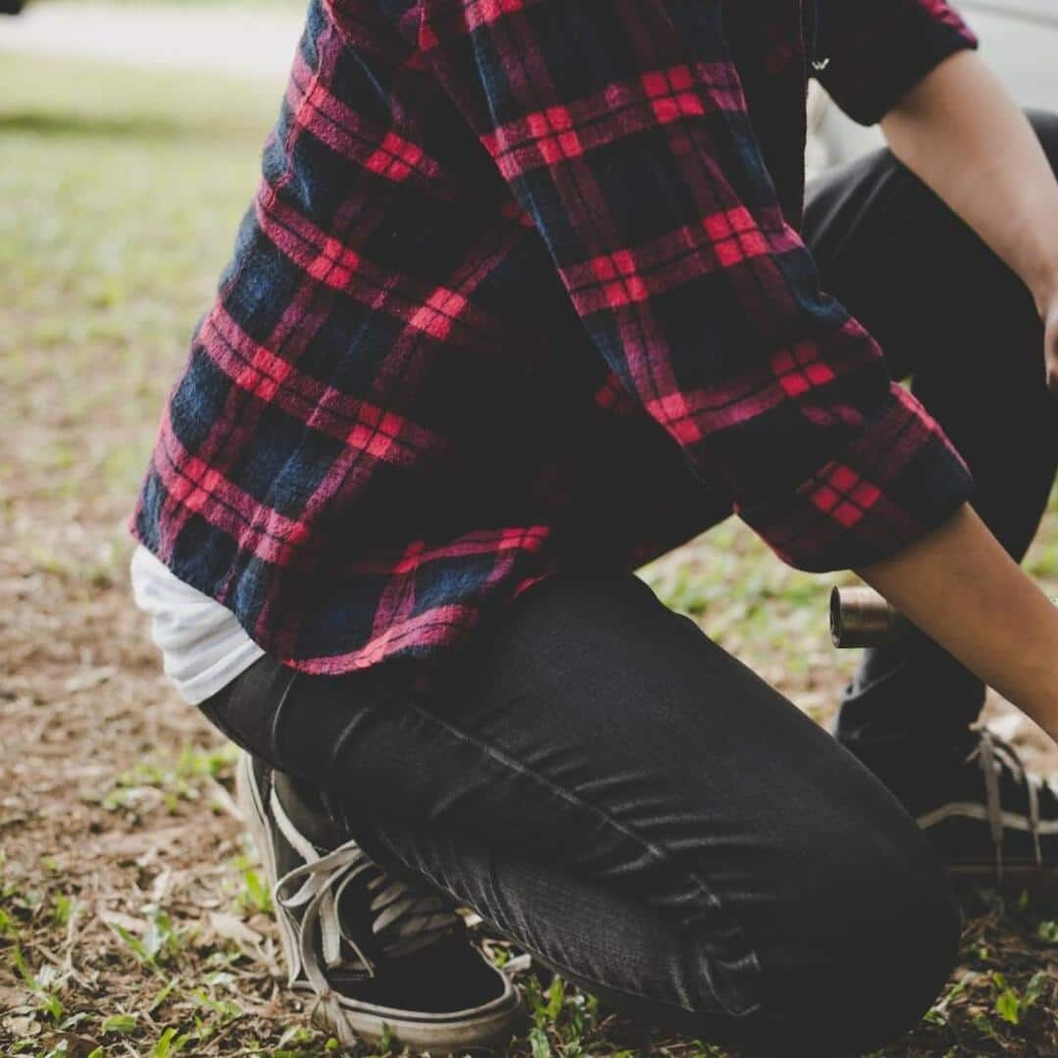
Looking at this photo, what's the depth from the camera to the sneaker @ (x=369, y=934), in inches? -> 61.0 in.
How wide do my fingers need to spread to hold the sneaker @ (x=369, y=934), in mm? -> 90 mm.
